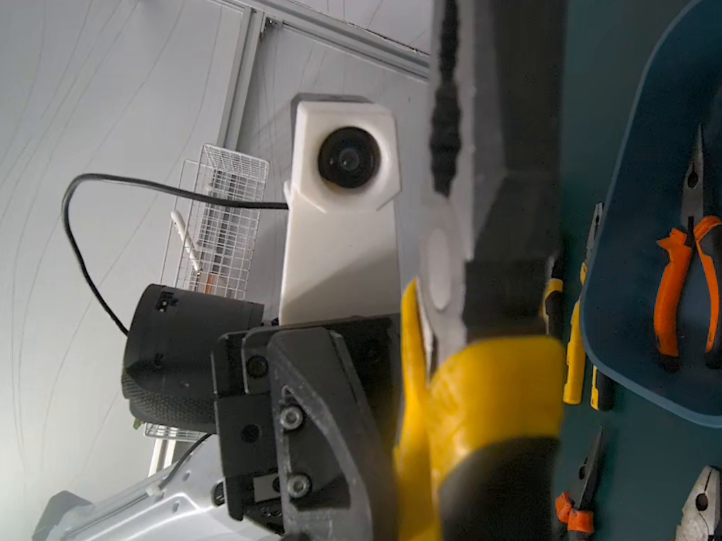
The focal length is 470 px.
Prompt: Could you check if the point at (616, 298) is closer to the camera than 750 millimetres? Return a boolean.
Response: true

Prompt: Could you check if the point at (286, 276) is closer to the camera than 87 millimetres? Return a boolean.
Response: false

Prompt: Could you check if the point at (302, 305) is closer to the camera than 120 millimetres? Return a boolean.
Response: false

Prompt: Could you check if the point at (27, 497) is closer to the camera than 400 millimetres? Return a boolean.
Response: false

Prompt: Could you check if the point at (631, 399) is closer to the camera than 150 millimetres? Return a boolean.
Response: false

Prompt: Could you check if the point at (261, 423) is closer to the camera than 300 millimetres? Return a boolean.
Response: true

